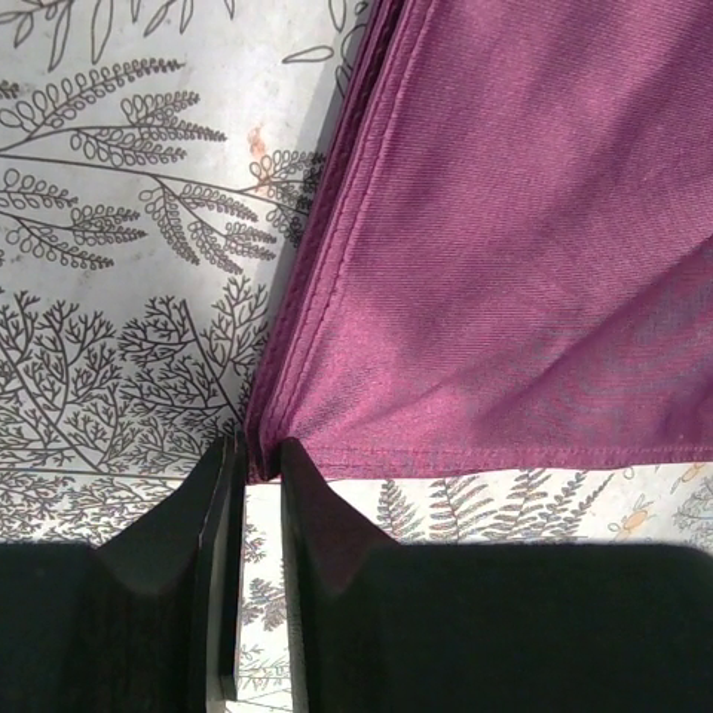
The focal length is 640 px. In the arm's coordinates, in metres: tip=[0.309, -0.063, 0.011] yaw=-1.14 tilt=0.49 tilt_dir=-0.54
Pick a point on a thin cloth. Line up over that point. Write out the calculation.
Thin cloth: pixel (590, 293)
Spot straight below the gripper: (258, 443)
Offset right in the picture ≈ 0.093 m
Offset up in the picture ≈ 0.021 m
Picture right, in the arm's axes = (cos(yaw), sin(yaw)) = (cos(-1.14), sin(-1.14)) = (0.418, -0.909)
Picture up, in the arm's axes = (-sin(yaw), cos(yaw)) = (0.909, 0.418)
Move = offset right * picture right + offset up * picture up = 0.093 * (0.418, -0.909) + 0.021 * (0.909, 0.418) = (0.058, -0.076) m
New position = tip + move = (0.309, -0.063) + (0.058, -0.076) = (0.367, -0.139) m
Length of the move = sqrt(0.058^2 + (-0.076)^2) = 0.096 m
Already lined up (within 0.02 m)? 0.096 >= 0.02, so no
